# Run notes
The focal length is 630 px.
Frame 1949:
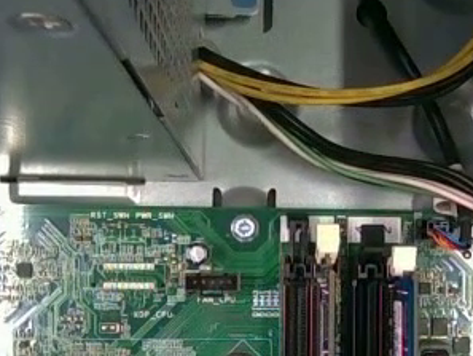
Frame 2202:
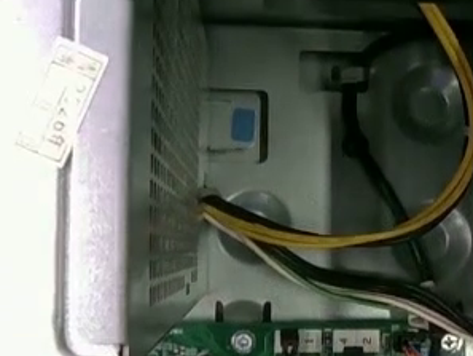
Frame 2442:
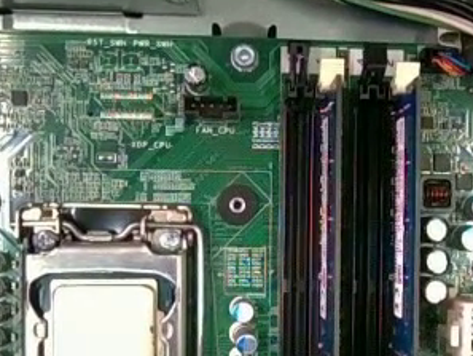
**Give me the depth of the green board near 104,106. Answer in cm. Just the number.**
19.3

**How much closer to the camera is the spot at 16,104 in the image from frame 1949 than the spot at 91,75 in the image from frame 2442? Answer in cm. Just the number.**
8.9

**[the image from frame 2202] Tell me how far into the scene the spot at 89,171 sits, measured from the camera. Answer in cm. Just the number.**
8.1

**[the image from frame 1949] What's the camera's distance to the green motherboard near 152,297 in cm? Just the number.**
19.1

